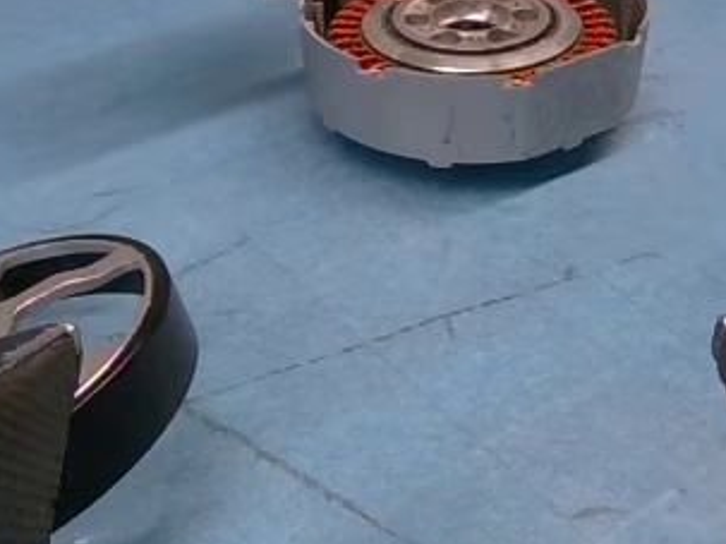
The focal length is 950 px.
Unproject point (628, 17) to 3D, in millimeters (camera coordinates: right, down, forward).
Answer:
(74, -71, 264)

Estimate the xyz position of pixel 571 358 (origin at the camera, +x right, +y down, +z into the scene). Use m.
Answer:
(0.042, 0.018, 0.195)

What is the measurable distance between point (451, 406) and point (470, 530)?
0.03m

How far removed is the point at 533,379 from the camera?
0.19 metres

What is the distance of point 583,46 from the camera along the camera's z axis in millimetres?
252

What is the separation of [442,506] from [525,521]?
0.048 ft

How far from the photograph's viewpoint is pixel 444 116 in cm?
23.3

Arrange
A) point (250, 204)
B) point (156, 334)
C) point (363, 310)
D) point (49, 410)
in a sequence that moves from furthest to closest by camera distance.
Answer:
point (250, 204) → point (363, 310) → point (156, 334) → point (49, 410)

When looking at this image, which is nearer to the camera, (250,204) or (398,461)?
(398,461)

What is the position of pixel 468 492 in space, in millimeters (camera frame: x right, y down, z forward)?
(19, 40, 169)

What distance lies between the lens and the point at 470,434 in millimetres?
180

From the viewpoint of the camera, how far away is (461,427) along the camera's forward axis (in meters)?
0.18

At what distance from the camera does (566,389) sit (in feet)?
0.62

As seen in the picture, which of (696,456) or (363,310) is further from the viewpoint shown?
(363,310)

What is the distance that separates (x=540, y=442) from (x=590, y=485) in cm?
1.3

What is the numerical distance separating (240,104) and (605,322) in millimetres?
137

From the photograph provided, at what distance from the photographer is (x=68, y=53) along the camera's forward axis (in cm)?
32.6

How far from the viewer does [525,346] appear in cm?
19.8

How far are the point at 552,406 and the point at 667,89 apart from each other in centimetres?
14.1

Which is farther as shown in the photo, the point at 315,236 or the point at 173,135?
the point at 173,135

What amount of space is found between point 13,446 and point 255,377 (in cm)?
10.9

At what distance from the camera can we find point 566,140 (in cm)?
24.3

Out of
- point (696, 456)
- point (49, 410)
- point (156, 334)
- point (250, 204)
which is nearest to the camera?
point (49, 410)
